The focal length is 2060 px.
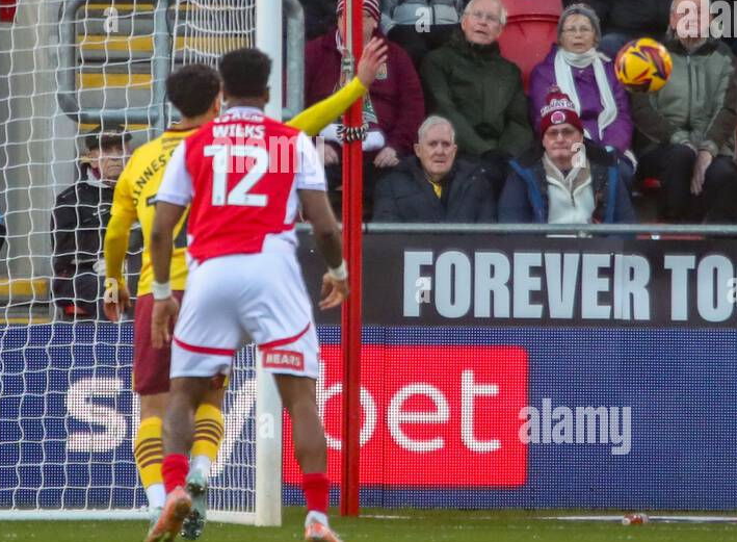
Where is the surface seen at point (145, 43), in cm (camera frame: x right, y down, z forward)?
(-140, -143, 1289)

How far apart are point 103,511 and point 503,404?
2.23m

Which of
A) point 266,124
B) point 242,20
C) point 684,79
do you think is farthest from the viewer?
point 684,79

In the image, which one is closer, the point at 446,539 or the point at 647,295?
the point at 446,539

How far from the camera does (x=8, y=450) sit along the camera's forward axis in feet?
36.7

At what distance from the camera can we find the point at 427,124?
1167cm

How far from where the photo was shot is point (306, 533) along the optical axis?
8121 millimetres

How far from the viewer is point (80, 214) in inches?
433

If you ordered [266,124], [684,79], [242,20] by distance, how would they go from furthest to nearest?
[684,79] → [242,20] → [266,124]

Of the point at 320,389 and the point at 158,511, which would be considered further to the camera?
the point at 320,389

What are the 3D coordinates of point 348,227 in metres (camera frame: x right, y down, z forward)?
(-0.10, -0.22, 10.58)

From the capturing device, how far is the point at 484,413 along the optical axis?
1120cm

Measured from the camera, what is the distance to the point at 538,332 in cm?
1117

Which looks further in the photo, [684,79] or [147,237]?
[684,79]

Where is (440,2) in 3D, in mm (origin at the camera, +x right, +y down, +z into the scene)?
(445, -1661, 12771)

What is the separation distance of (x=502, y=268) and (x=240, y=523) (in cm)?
208

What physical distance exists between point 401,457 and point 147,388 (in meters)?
2.27

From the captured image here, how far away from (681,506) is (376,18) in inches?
134

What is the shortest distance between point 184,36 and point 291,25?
886mm

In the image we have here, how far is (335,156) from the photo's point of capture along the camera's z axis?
1193cm

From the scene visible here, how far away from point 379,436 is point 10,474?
2.02 metres

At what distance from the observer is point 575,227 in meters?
10.9

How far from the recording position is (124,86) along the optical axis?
11684 mm
